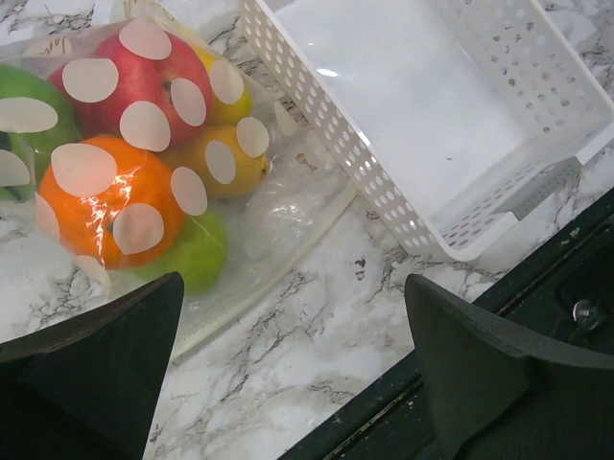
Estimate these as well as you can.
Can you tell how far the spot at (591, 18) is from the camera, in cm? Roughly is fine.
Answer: 43 centimeters.
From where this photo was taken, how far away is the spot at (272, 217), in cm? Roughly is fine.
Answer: 34 centimeters.
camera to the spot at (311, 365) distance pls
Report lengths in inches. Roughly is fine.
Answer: 13 inches.
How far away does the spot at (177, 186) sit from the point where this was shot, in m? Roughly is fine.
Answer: 0.21 meters.
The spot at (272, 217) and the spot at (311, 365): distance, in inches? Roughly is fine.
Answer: 5 inches.
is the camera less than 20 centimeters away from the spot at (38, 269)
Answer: No.
